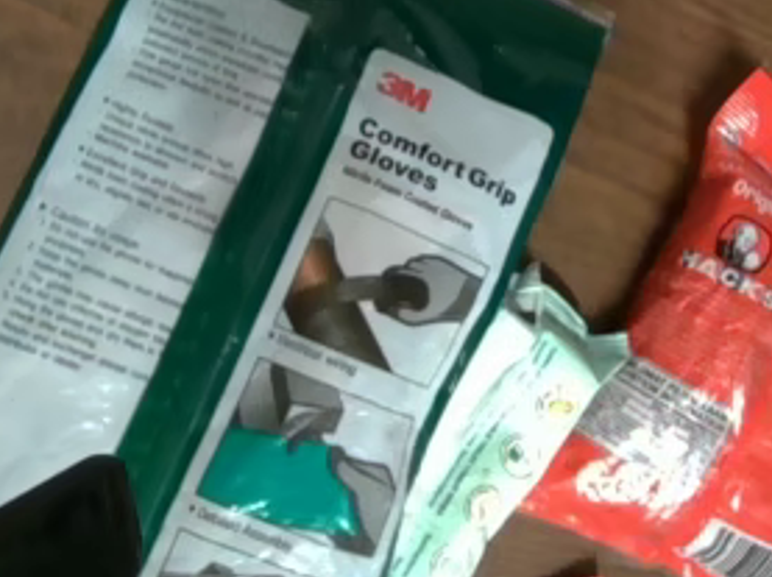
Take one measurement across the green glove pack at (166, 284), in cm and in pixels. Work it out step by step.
Physical span ≈ 13.0 cm
Edge pixels: (12, 210), (439, 417)
Span in pixels = √((439 - 12)² + (417 - 210)²) = 475 px
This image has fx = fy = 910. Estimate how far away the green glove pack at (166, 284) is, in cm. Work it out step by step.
Distance = focal length · physical span / span in pixels = 910 · 13.0 / 475 = 24.9 cm
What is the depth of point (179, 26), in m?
0.258
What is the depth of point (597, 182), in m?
0.315
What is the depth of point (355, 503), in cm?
24.2
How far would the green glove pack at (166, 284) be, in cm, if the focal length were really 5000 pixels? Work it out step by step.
Distance = focal length · physical span / span in pixels = 5000 · 13.0 / 475 = 136.8 cm
